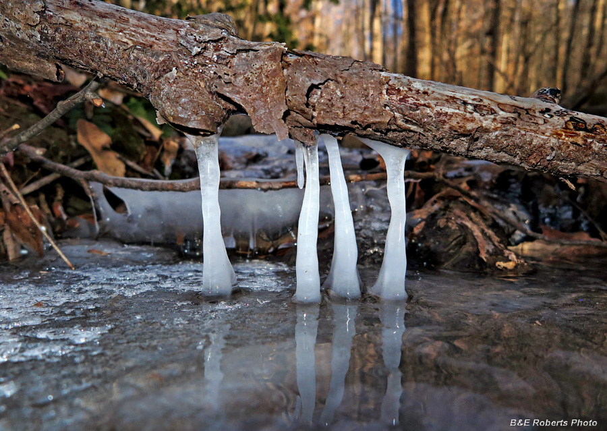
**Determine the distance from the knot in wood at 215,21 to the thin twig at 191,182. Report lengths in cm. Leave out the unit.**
25.0

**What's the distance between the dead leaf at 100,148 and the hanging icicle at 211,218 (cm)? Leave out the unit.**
39.1

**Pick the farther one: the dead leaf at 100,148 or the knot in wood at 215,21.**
dead leaf

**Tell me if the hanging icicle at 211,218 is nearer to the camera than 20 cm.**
No

